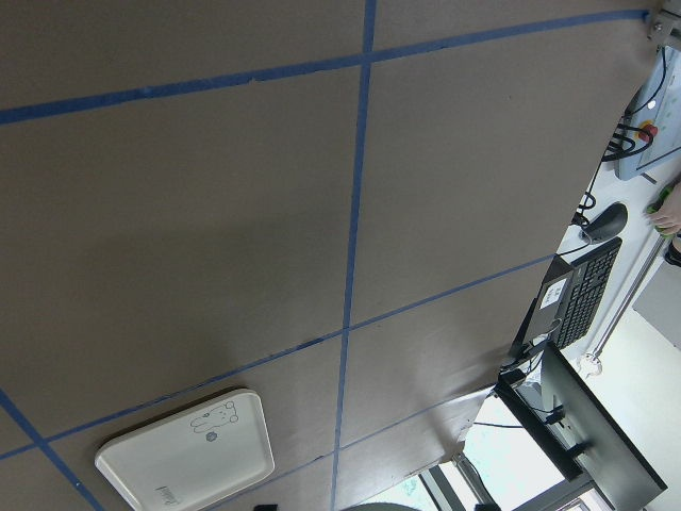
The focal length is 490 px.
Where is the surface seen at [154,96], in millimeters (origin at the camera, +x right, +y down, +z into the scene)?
(-140, -121, 372)

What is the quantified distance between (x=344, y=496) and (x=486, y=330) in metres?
0.596

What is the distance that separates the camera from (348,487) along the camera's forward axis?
1.172 meters

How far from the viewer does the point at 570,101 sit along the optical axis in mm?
588

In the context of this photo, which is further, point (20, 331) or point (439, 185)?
point (439, 185)

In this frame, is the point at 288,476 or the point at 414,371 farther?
the point at 288,476

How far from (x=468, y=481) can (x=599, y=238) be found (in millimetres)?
763

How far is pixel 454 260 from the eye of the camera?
2.326 ft

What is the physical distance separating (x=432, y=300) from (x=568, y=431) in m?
0.639

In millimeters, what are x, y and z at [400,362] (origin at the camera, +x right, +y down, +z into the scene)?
(104, 181, 852)

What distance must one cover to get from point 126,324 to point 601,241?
3.246 feet

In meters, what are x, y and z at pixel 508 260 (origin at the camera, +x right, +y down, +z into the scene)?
(0.264, 0.004, 0.778)

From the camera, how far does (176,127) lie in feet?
1.299

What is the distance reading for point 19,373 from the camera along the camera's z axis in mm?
494

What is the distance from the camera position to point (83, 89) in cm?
34.7

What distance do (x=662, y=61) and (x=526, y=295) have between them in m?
0.425

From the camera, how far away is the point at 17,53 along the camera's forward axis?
316 mm

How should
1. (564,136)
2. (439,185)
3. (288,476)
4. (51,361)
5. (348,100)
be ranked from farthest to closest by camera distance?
(288,476) > (564,136) > (439,185) > (51,361) > (348,100)

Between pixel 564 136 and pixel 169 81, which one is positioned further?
pixel 564 136

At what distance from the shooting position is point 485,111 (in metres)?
0.537

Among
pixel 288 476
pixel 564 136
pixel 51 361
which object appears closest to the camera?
pixel 51 361

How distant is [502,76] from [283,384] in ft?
1.655

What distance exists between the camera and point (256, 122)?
42.4cm
